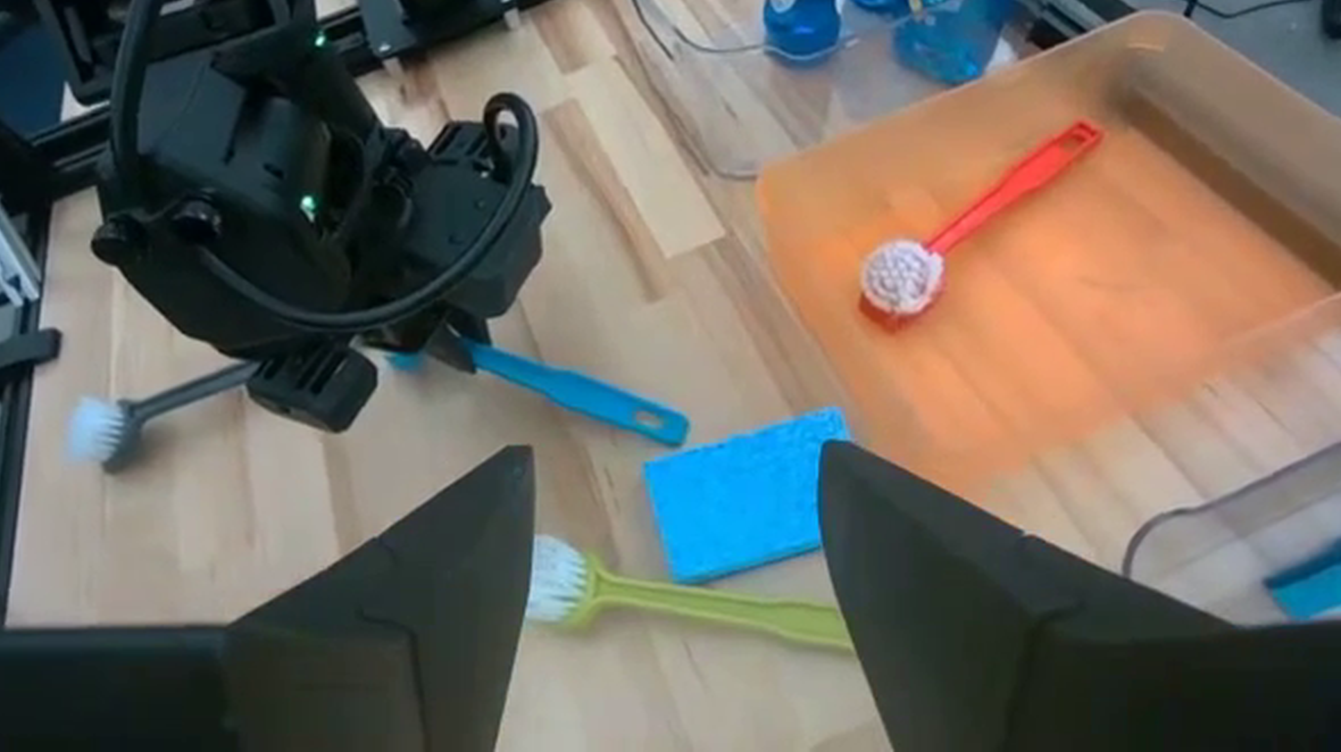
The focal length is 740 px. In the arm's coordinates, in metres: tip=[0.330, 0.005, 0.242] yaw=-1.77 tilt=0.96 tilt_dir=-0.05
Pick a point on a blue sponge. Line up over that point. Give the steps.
Blue sponge: at (744, 512)
Spot straight below the gripper: (758, 711)
Gap right in the image ≈ 0.002 m
Gap up in the image ≈ 0.084 m
Image right, in the arm's axes = (cos(yaw), sin(yaw)) = (cos(-1.77), sin(-1.77)) = (-0.198, -0.980)
Image up, in the arm's axes = (-sin(yaw), cos(yaw)) = (0.980, -0.198)
Move = gap right * image right + gap up * image up = 0.002 * (-0.198, -0.980) + 0.084 * (0.980, -0.198) = (0.082, -0.019) m
Goal = tip + move = (0.330, 0.005) + (0.082, -0.019) = (0.412, -0.014) m
Distance to move = sqrt(0.082^2 + (-0.019)^2) = 0.084 m
Lined up already (within 0.02 m)? 0.084 >= 0.02, so no
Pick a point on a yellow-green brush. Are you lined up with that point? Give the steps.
Yellow-green brush: at (673, 600)
Spot straight below the gripper: (758, 711)
Gap right in the image ≈ -0.032 m
Gap up in the image ≈ 0.043 m
Image right, in the arm's axes = (cos(yaw), sin(yaw)) = (cos(-1.77), sin(-1.77)) = (-0.198, -0.980)
Image up, in the arm's axes = (-sin(yaw), cos(yaw)) = (0.980, -0.198)
Move = gap right * image right + gap up * image up = -0.032 * (-0.198, -0.980) + 0.043 * (0.980, -0.198) = (0.048, 0.023) m
Goal = tip + move = (0.330, 0.005) + (0.048, 0.023) = (0.378, 0.028) m
Distance to move = sqrt(0.048^2 + 0.023^2) = 0.053 m
Lined up (within 0.02 m)? 0.053 >= 0.02, so no
